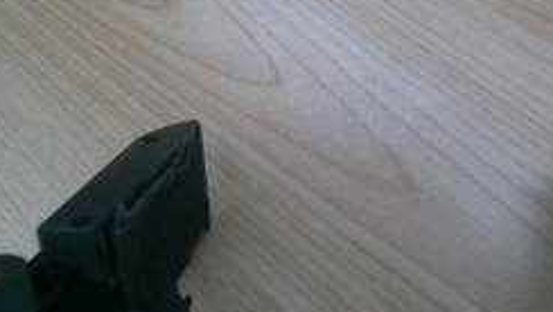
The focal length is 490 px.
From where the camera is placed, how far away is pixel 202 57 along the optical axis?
0.14 meters

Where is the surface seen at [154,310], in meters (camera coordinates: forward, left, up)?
(0.077, 0.017, -0.022)

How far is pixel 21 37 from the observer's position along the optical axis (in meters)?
0.14

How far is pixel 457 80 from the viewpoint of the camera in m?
0.12

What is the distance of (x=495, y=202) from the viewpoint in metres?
0.11

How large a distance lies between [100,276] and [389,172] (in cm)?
7.1

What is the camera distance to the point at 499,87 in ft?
0.40

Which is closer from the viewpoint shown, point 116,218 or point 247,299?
point 116,218

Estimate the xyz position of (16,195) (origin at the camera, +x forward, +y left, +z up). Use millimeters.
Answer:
(128, 60, -9)

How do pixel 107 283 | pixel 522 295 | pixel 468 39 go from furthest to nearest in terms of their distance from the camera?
pixel 468 39 → pixel 522 295 → pixel 107 283

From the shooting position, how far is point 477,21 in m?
0.13

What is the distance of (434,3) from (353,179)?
0.06 m

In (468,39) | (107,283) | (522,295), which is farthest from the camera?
(468,39)

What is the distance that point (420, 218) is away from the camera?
11.2 centimetres

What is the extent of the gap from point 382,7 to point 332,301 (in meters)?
0.08

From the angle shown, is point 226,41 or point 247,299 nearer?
point 247,299

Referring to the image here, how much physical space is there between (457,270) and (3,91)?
0.403 feet

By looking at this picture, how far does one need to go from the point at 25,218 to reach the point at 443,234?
0.318ft

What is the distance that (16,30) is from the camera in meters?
0.15

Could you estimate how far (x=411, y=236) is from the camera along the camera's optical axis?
111mm

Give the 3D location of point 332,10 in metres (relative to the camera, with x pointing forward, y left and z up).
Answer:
(0.136, -0.016, 0.041)

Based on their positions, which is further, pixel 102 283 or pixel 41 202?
pixel 41 202

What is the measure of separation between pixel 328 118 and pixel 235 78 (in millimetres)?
27
